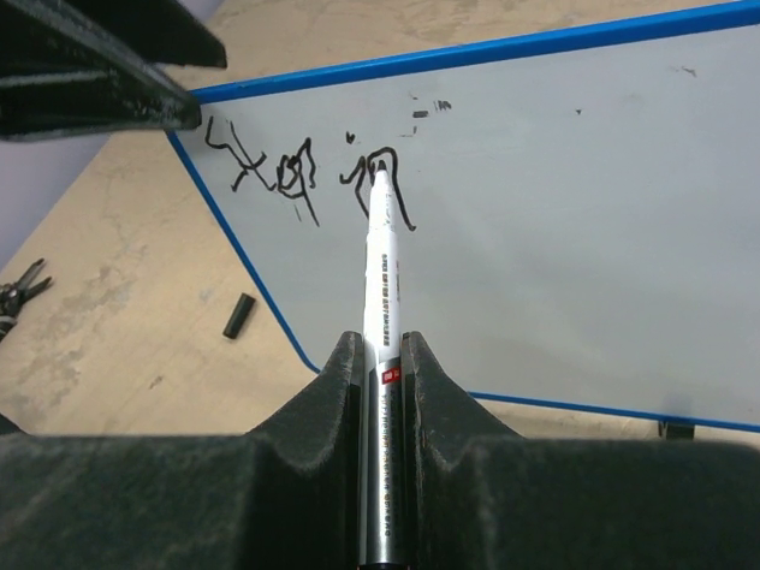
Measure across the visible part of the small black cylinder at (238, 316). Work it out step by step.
Physical size ≈ 3.8 cm
Edge pixels: (228, 336), (249, 296)
Apparent size = √((249 − 228)² + (336 − 296)²) = 45 px
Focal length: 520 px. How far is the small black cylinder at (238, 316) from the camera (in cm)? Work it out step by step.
Depth = focal length × physical size ÷ apparent size = 520 × 3.8 ÷ 45 = 43.9 cm
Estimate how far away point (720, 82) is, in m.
0.159
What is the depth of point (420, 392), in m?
0.096
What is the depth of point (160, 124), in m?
0.212
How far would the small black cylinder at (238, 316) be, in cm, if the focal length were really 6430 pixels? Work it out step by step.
Depth = focal length × physical size ÷ apparent size = 6430 × 3.8 ÷ 45 = 543.0 cm
